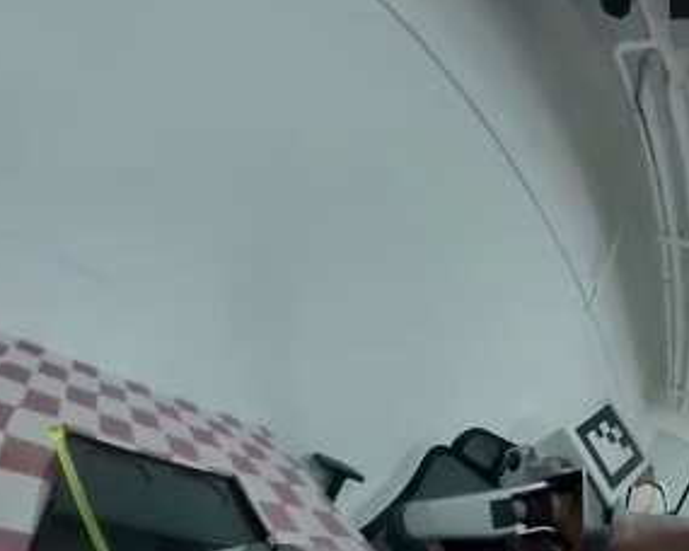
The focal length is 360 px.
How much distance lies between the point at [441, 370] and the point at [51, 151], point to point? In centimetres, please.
149

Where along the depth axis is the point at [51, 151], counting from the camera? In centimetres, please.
67

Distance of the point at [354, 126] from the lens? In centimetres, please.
112

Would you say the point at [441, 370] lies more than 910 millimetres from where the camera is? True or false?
True.

